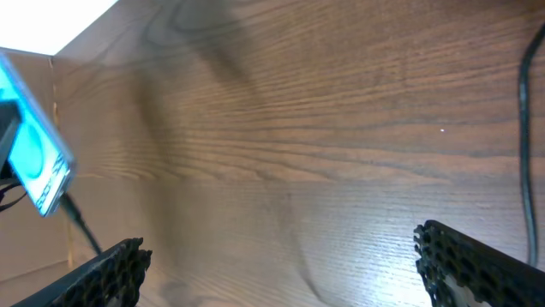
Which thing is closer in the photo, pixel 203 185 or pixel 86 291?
pixel 86 291

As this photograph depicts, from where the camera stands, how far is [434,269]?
0.079 meters

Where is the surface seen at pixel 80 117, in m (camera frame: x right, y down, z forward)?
(-0.488, -0.090, 0.694)

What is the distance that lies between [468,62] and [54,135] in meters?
0.333

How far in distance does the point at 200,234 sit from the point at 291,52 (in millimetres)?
300

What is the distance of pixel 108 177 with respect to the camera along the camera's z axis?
62.0 centimetres

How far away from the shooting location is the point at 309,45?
0.967 ft

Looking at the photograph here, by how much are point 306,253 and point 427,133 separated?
18.1cm

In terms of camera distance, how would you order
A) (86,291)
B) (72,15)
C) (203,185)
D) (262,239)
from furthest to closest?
(72,15), (203,185), (262,239), (86,291)

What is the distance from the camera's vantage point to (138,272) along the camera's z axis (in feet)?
0.315

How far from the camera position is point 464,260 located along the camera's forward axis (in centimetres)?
7.2

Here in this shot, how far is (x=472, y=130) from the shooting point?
217 mm

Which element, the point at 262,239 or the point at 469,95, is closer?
the point at 469,95

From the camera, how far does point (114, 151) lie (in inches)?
23.33

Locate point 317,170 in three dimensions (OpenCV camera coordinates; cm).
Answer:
(4.9, 1.8, 30.2)

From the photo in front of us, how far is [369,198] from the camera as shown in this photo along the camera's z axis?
0.885 feet

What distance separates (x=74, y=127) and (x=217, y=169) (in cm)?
55.9

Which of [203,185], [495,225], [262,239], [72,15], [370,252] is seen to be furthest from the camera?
[72,15]

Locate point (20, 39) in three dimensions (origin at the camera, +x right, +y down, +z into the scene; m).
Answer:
(-0.619, -0.281, 0.670)

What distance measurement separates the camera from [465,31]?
0.214m

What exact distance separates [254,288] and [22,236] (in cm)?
74.6

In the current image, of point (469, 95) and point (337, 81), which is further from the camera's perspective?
point (337, 81)

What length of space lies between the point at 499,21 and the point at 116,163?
25.23 inches
